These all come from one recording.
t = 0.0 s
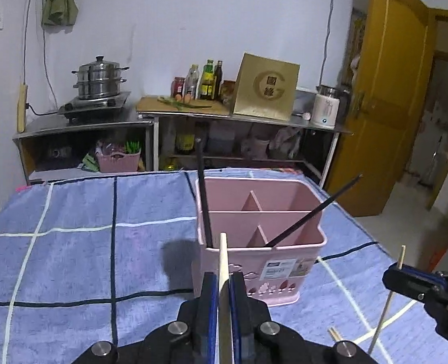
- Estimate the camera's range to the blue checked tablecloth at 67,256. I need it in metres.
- around 0.317 m
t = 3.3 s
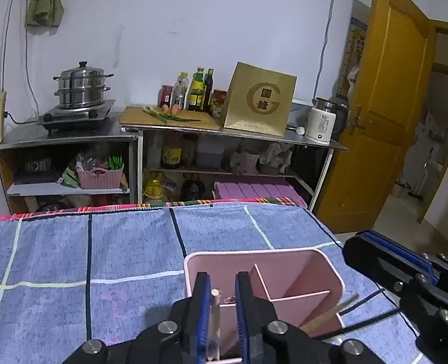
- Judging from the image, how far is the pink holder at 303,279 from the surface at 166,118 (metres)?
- around 0.921 m
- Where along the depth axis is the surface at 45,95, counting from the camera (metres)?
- around 1.132 m
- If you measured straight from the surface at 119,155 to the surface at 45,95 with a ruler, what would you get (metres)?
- around 0.733 m
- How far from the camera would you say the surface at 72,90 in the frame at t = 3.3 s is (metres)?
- around 0.925 m
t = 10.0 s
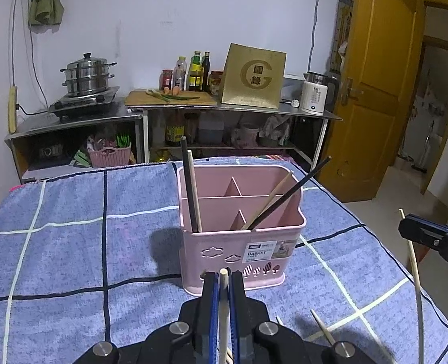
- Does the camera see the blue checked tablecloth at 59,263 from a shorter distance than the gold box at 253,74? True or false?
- true
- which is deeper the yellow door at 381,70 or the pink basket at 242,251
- the yellow door
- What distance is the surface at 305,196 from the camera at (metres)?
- around 0.539 m
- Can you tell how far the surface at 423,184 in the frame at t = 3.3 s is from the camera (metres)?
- around 3.048 m
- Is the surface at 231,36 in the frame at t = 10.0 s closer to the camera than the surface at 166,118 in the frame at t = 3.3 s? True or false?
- false
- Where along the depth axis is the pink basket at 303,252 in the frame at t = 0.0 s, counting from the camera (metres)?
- around 0.256 m
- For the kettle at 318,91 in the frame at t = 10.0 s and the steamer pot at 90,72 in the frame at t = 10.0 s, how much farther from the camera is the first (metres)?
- around 0.213 m
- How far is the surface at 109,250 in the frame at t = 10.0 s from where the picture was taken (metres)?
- around 0.343 m
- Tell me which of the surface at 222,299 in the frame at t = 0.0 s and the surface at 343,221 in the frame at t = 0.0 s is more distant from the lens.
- the surface at 343,221 in the frame at t = 0.0 s
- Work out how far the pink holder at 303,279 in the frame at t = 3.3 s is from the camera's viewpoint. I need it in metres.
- around 0.256 m
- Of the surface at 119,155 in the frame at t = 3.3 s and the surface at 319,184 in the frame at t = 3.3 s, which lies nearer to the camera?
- the surface at 119,155 in the frame at t = 3.3 s
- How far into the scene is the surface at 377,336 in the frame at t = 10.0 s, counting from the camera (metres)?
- around 0.245 m
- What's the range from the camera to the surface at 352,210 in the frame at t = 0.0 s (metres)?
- around 1.764 m
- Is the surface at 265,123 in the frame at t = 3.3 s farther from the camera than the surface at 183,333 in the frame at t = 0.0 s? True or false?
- true
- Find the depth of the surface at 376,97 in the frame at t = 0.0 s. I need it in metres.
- around 1.336 m
